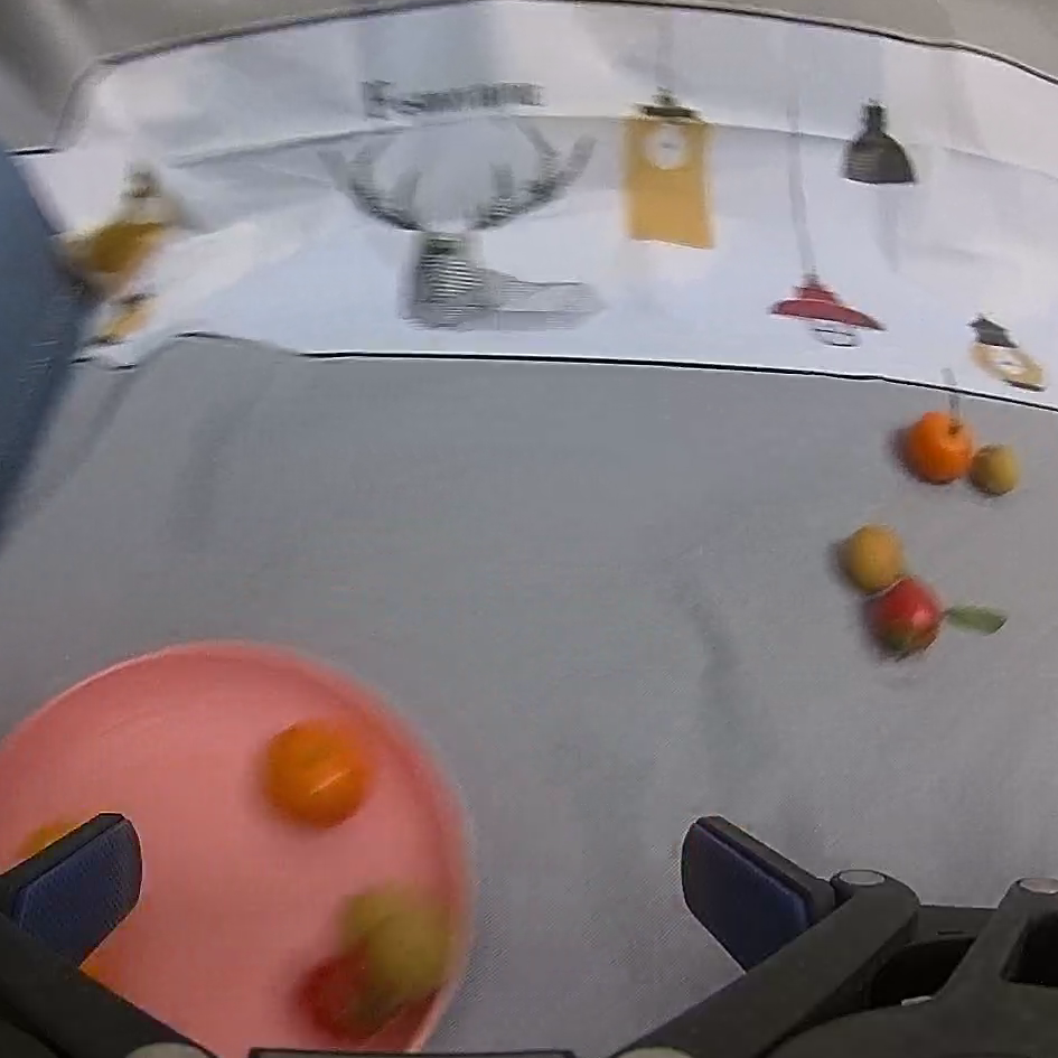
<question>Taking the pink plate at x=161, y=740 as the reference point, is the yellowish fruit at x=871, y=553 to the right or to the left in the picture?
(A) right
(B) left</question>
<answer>A</answer>
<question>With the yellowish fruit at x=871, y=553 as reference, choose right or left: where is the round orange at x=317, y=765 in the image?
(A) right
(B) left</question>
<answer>B</answer>
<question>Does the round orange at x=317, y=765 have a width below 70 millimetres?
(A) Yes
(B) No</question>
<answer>A</answer>
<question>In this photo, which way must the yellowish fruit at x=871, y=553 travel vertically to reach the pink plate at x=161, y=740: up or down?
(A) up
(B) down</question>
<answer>B</answer>
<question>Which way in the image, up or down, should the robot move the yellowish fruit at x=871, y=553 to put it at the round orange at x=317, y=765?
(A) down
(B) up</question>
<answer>A</answer>
